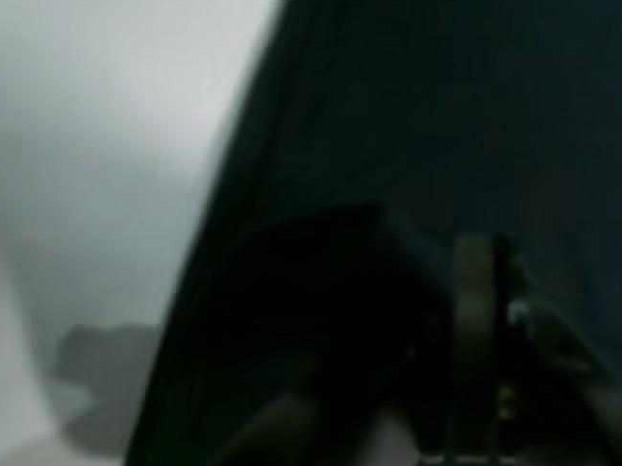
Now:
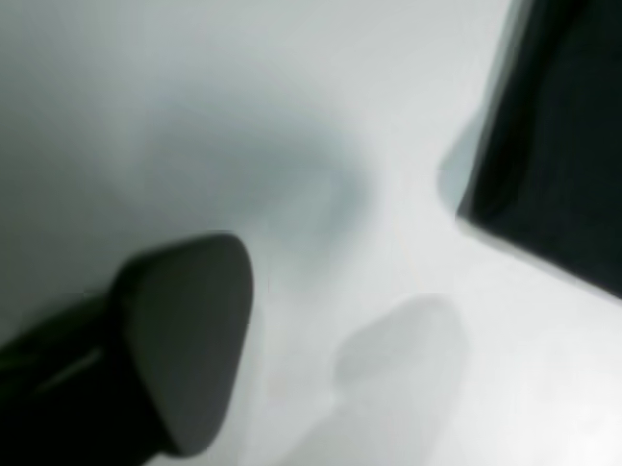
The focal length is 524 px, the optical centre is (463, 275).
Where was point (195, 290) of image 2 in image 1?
on the gripper
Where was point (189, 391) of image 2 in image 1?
on the gripper
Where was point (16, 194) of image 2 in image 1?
out of view
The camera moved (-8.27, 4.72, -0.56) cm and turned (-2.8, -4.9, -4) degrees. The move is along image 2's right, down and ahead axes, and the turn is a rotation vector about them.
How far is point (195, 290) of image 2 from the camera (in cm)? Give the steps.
Same point in image 1: it moves with the camera, so can't triangulate
Depth by eye ≈ 7.7 cm
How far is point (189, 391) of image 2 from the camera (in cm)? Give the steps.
Same point in image 1: it moves with the camera, so can't triangulate
Depth by eye ≈ 7.6 cm
